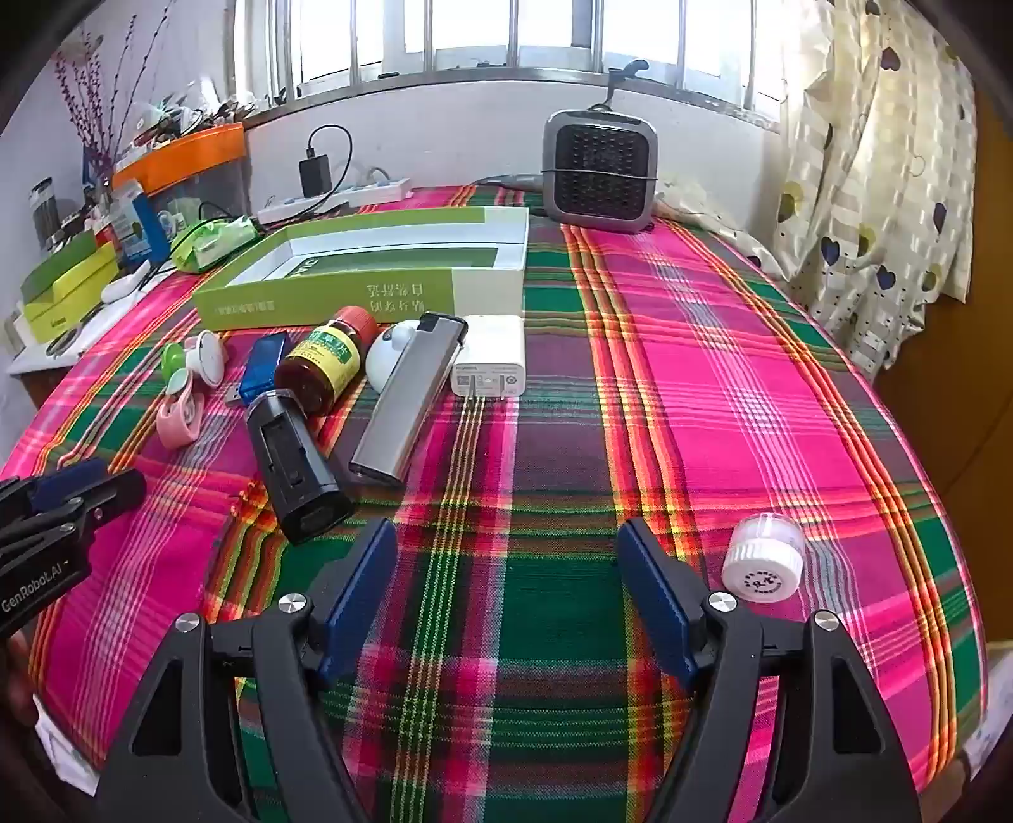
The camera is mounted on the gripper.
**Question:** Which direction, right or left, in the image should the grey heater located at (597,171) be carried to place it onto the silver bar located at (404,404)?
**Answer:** left

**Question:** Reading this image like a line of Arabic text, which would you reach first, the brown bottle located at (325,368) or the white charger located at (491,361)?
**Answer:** the white charger

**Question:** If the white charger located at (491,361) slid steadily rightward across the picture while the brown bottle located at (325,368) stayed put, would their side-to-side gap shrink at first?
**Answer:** no

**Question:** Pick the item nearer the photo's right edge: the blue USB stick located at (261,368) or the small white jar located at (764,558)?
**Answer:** the small white jar

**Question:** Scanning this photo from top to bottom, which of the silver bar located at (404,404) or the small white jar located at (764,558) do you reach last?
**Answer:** the small white jar

